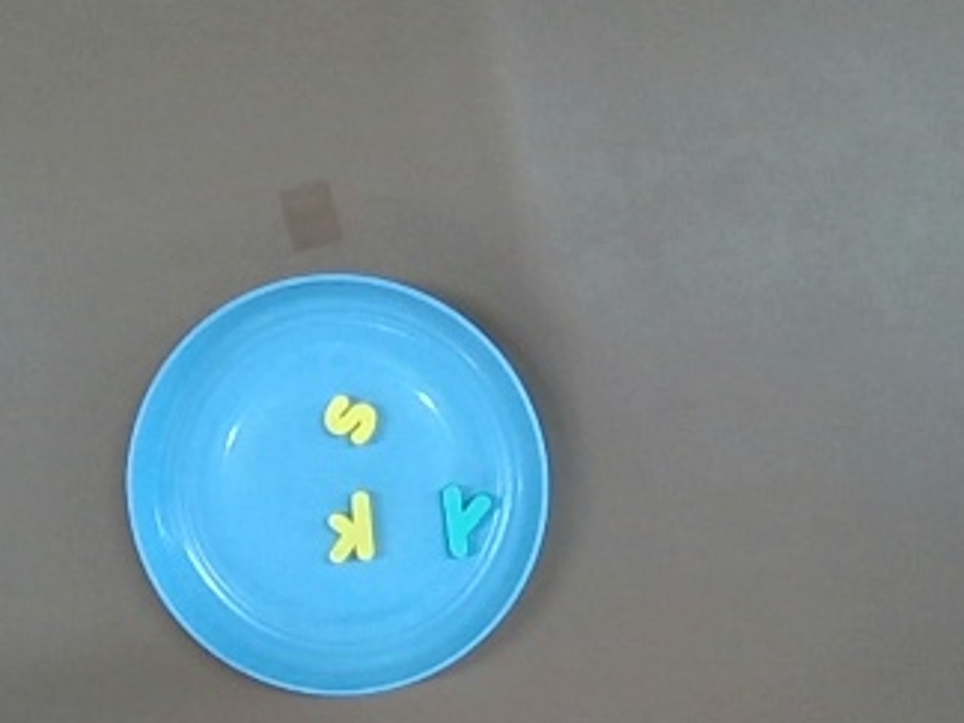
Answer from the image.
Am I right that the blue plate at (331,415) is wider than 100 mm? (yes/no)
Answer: Yes
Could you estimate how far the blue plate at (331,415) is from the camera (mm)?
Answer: 554 mm
